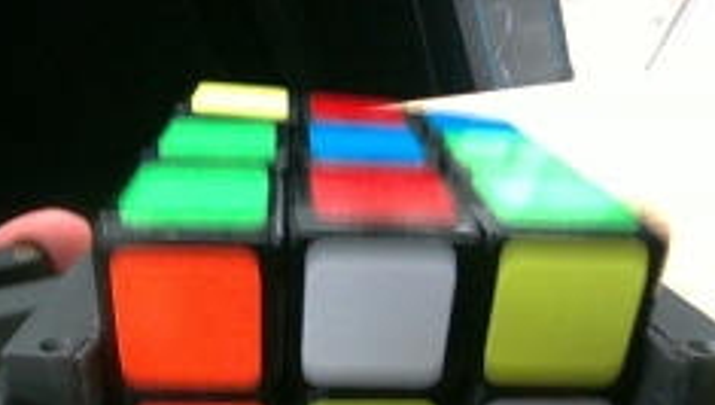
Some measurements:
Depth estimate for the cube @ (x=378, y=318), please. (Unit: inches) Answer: 2.8
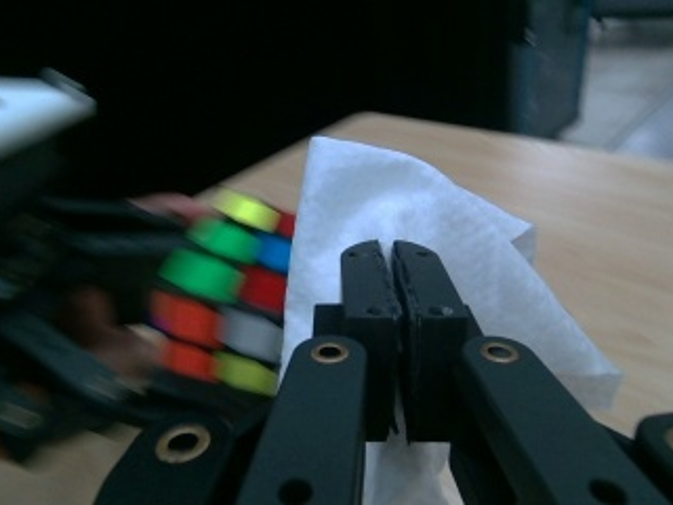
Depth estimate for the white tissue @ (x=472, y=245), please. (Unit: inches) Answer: 4.5
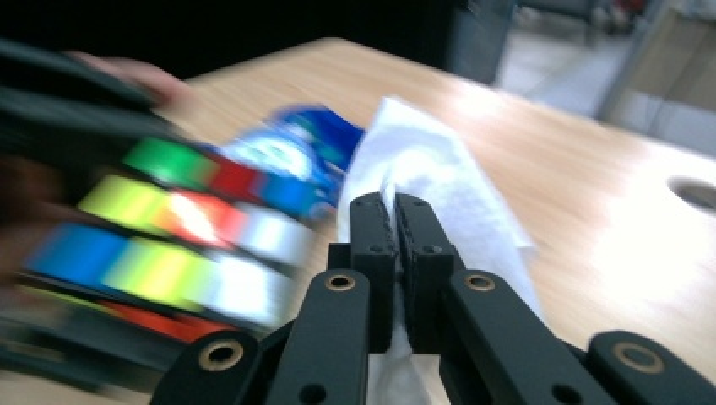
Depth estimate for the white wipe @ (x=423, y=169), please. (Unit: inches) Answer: 5.2
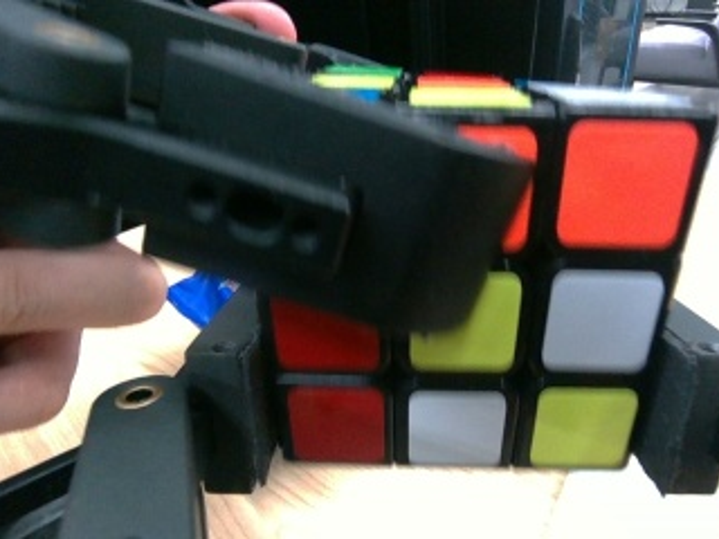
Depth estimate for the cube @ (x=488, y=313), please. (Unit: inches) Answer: 2.7
